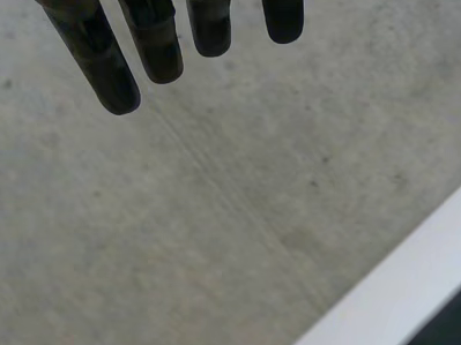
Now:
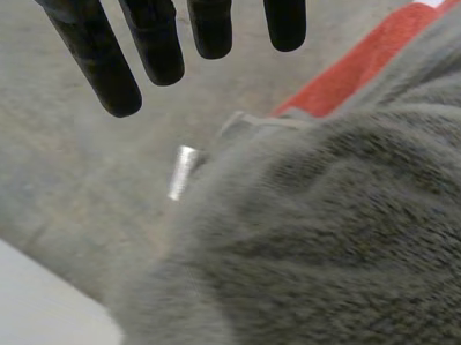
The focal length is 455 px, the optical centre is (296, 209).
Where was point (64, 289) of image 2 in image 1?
out of view
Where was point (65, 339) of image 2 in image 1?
out of view
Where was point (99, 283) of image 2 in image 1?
out of view
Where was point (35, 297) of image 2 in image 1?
out of view
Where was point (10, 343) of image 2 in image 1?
out of view
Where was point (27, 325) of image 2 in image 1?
out of view
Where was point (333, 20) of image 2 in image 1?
out of view
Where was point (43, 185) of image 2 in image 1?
out of view
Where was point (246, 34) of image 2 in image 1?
out of view
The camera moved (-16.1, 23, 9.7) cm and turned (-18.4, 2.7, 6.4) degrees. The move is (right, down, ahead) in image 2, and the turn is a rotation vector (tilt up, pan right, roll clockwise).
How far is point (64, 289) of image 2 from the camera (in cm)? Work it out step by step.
In image 1: out of view, so can't triangulate
Depth by eye ≈ 45.5 cm
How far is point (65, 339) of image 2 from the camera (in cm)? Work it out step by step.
In image 1: out of view, so can't triangulate
Depth by eye ≈ 38.0 cm
